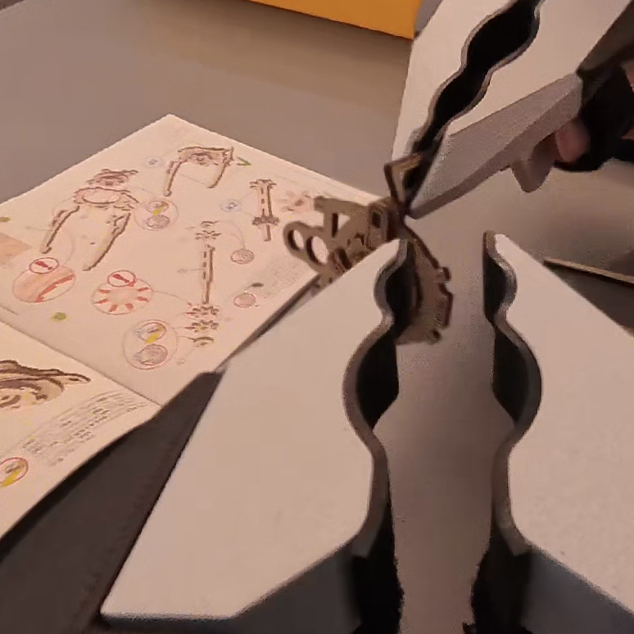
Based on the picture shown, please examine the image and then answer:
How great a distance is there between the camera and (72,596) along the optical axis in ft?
0.241

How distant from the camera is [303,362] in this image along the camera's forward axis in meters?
0.100

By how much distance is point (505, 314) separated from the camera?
0.103 m

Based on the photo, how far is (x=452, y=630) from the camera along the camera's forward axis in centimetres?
18.8

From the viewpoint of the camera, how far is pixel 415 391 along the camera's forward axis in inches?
9.80

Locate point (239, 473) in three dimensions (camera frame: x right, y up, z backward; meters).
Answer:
(-0.008, -0.019, -0.083)

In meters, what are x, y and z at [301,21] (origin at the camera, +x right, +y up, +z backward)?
(-0.005, 0.218, -0.490)

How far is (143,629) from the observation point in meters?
0.070

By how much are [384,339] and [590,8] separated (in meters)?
0.155

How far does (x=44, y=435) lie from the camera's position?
22.3cm

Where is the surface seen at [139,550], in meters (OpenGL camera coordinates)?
(-0.017, -0.025, -0.077)

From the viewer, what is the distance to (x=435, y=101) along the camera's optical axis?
7.77 inches

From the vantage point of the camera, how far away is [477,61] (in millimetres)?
210
